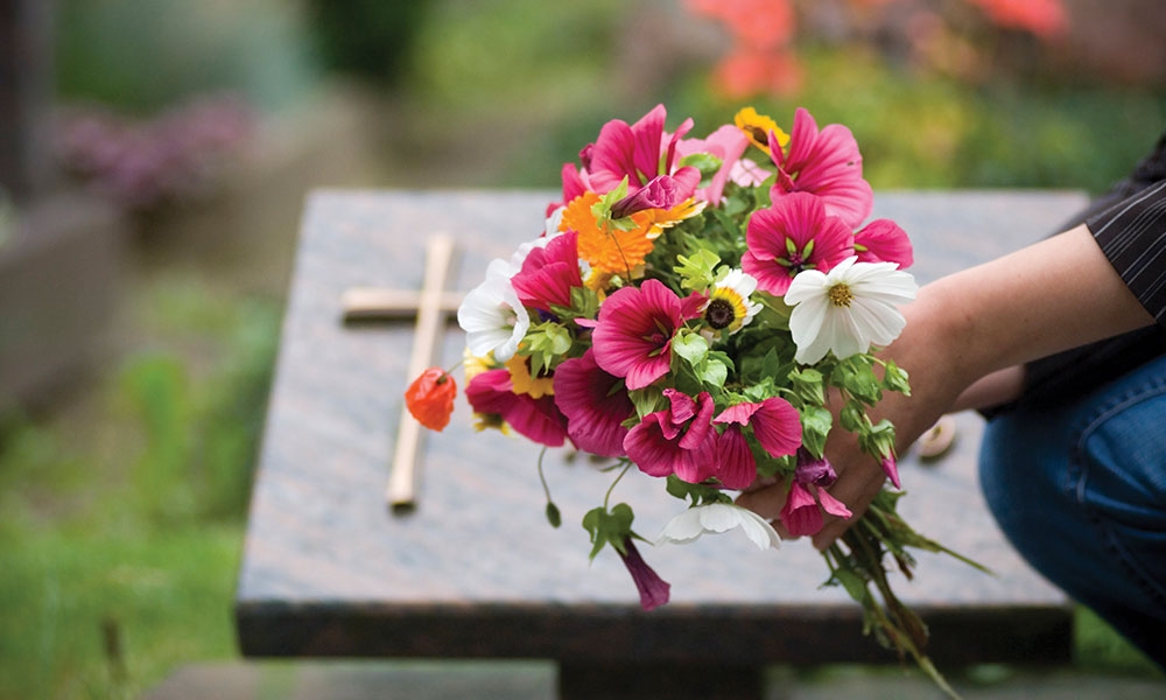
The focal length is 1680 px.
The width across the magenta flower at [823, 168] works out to 7.3 cm.
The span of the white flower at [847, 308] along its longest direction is 7.0 cm.
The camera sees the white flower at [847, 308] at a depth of 88.5 cm.
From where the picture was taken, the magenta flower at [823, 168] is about 96.0 cm away.
